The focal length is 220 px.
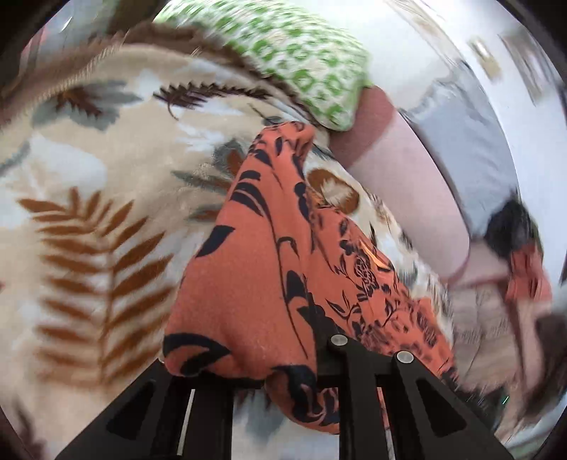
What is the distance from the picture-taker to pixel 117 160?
0.14 metres

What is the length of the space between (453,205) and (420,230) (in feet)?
0.64

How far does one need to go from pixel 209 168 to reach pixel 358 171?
406mm

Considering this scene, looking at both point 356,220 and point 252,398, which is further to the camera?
point 356,220

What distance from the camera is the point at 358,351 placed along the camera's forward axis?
0.239 feet

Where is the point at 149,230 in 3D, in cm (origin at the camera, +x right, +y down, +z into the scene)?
(-10.3, -1.0, 14.5)

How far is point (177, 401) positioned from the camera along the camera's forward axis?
0.05 metres

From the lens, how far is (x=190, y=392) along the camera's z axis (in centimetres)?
6.3

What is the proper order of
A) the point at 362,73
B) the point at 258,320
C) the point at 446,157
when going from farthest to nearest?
the point at 446,157 > the point at 362,73 > the point at 258,320

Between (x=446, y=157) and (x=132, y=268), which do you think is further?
(x=446, y=157)

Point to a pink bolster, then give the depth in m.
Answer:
(407, 176), 0.491 m

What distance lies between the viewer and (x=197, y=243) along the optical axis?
0.17m

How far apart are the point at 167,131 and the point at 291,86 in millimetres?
250

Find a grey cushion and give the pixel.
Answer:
(471, 141)

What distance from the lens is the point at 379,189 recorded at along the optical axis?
20.43 inches

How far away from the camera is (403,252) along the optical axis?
1.591 feet

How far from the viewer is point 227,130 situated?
0.25 meters

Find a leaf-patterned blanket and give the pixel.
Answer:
(88, 212)

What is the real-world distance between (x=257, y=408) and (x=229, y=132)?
304 millimetres

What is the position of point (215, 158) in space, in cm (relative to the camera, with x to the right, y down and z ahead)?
(-7.4, -9.3, 21.9)
